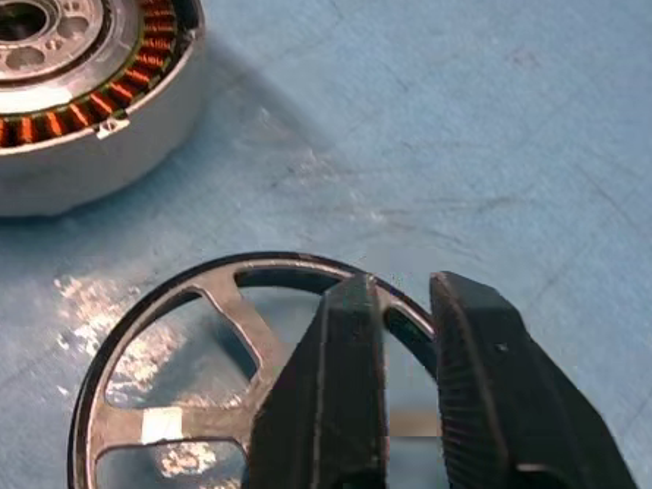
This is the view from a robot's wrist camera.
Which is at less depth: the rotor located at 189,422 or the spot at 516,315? spot at 516,315
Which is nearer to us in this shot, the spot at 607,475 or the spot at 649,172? spot at 607,475
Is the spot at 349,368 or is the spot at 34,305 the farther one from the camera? spot at 34,305
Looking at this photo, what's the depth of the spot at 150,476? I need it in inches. 5.1
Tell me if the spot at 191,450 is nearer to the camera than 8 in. Yes
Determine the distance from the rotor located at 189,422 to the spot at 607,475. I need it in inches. 3.2
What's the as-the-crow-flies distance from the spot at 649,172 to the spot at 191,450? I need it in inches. 6.3
